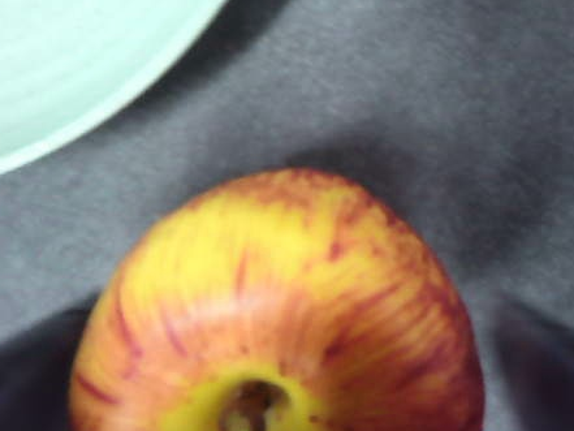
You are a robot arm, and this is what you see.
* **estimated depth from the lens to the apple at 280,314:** 8.2 centimeters
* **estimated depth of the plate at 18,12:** 14.0 centimeters
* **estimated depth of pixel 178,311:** 8.5 centimeters
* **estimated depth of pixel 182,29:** 11.7 centimeters
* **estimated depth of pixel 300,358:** 8.3 centimeters
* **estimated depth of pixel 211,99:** 14.3 centimeters
